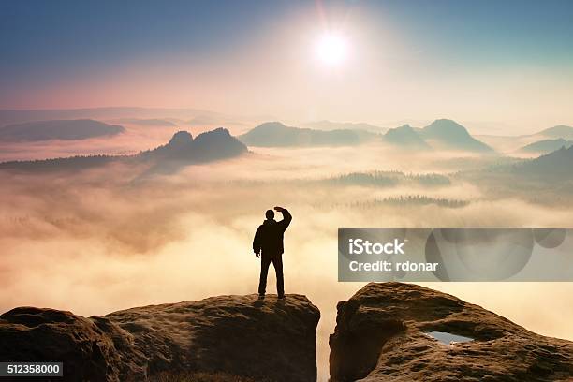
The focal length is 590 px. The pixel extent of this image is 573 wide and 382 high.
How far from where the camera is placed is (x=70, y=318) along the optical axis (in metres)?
16.0

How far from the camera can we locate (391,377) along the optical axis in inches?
570

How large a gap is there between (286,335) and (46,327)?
868 centimetres

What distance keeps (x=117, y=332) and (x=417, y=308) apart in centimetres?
991

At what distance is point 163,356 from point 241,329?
3.37 meters

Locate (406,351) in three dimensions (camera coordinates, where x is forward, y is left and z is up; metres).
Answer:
(16.27, -3.30, -4.41)

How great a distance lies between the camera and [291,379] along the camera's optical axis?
20.1 m

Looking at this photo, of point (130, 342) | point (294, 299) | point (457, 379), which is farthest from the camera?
point (294, 299)

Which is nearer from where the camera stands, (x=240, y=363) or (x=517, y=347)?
(x=517, y=347)

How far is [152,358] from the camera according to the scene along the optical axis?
58.2ft

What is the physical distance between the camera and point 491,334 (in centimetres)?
1755

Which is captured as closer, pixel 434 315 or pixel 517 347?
pixel 517 347

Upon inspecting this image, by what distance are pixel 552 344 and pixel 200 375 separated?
1010 centimetres

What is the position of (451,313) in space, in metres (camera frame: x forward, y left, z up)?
(19.84, -5.53, -4.09)

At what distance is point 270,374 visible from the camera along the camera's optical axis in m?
19.8

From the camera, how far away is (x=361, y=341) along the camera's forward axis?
67.3 feet

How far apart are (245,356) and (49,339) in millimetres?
6932

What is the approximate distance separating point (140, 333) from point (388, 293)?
9039 mm

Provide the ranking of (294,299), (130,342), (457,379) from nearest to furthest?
1. (457,379)
2. (130,342)
3. (294,299)

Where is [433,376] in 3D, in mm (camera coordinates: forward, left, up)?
(13820, -3438, -4333)

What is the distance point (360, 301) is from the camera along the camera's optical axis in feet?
71.8

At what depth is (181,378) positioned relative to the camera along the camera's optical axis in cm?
1712

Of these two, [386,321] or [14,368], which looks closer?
[14,368]
